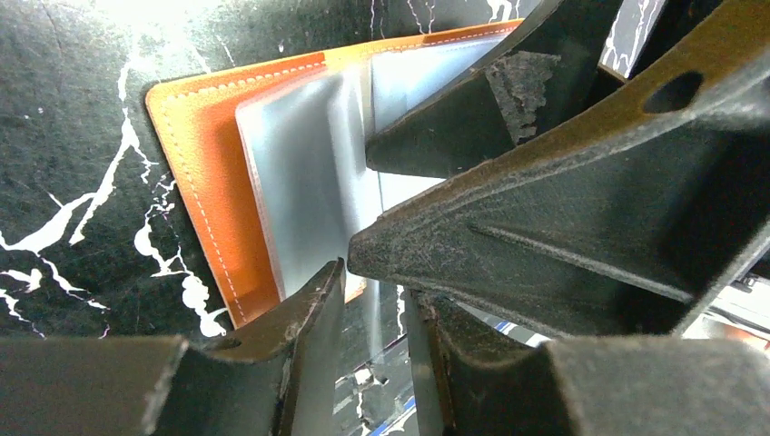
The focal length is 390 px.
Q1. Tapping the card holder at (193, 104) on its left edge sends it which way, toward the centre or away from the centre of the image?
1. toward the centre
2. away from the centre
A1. 1

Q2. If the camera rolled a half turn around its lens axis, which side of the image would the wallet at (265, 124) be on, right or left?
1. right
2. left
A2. 1

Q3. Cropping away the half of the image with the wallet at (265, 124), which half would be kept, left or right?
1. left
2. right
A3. 2

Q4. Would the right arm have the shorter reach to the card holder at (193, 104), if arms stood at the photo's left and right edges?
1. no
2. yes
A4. 1

